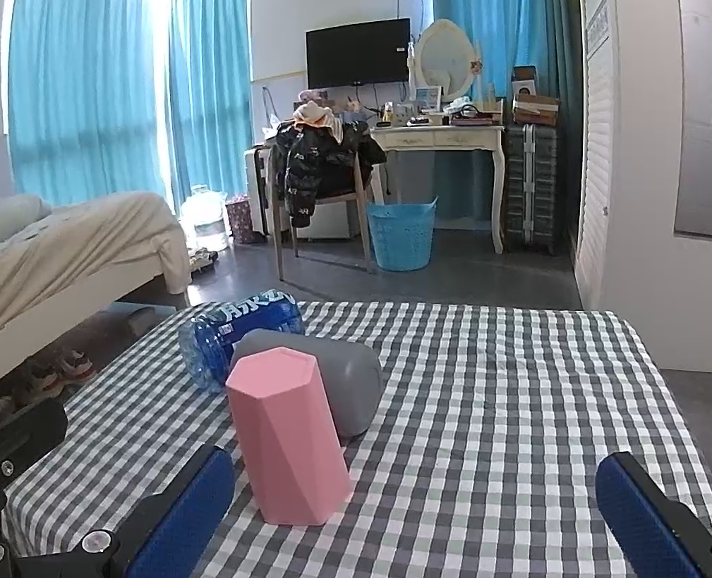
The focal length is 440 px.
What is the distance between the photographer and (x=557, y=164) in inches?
80.81

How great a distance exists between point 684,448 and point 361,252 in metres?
2.324

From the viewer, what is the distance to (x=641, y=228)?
39.81 inches

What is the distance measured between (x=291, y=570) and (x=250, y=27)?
356.3 centimetres

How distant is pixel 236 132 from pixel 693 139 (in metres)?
3.229

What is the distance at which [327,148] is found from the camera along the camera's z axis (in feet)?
5.990

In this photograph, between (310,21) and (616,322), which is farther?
(310,21)

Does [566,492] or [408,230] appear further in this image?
[408,230]

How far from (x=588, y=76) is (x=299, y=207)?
1.402m

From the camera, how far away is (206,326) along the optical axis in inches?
14.68

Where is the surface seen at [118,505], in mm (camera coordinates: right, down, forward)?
(-180, 150, 256)

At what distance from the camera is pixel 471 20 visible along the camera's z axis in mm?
2281

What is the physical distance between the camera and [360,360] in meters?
0.302

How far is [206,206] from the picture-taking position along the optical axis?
2961 mm

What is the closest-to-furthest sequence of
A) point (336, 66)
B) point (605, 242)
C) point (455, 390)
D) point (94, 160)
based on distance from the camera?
point (455, 390)
point (605, 242)
point (336, 66)
point (94, 160)

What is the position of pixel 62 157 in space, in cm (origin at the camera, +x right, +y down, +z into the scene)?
(-220.6, -100.6, 259.3)

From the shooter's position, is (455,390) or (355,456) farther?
(455,390)

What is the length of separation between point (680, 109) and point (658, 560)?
1.246 meters

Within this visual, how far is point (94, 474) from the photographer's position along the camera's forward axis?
28.6 centimetres

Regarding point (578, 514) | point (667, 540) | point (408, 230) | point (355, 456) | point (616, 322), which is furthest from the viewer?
point (408, 230)

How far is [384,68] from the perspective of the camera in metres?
2.553

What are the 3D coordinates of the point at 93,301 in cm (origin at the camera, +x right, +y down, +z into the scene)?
(-98.0, 2.4, 140.6)

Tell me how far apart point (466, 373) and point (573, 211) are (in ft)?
6.925
